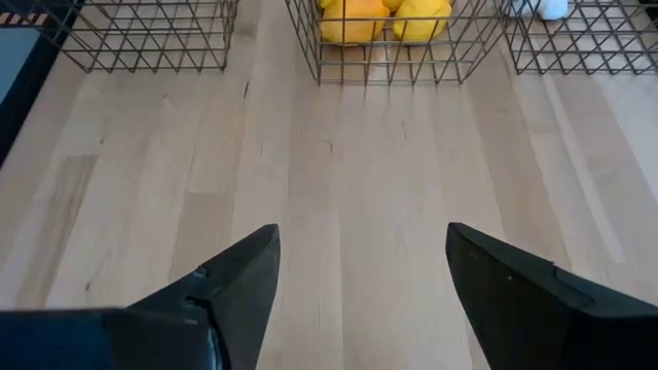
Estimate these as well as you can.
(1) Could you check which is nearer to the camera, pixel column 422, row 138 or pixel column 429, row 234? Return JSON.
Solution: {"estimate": "pixel column 429, row 234"}
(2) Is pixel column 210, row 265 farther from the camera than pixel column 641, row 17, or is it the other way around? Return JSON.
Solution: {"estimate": "pixel column 641, row 17"}
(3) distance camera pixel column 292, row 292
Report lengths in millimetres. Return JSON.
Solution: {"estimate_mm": 265}
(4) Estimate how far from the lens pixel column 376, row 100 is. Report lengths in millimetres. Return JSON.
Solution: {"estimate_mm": 353}
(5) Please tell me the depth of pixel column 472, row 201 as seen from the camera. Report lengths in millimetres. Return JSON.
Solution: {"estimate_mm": 299}
